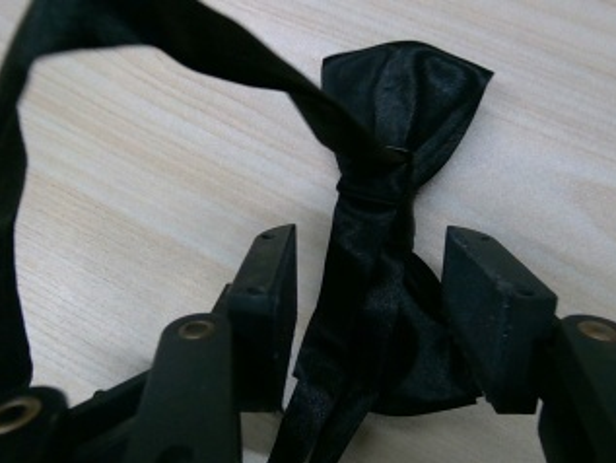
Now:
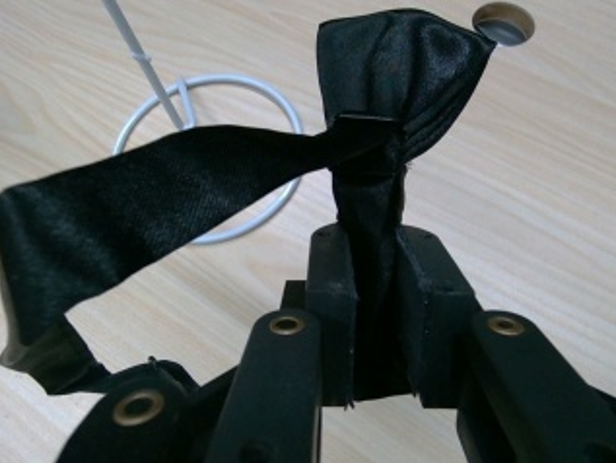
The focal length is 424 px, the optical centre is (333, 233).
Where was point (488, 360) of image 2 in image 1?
on the gripper
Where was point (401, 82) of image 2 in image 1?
moved
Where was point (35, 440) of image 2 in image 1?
out of view
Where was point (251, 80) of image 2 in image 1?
out of view
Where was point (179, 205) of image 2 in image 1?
moved
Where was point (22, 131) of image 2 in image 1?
out of view
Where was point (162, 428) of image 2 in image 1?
on the gripper
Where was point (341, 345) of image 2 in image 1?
on the gripper
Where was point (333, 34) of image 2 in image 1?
moved
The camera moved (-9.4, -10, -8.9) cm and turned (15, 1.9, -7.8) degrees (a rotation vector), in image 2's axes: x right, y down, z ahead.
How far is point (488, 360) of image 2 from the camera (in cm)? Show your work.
Match in image 1: it moves with the camera, so can't triangulate
Estimated depth ≈ 6.2 cm
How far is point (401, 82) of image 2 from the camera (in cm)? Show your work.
Match in image 1: it moved, so can't triangulate
Estimated depth ≈ 8.9 cm
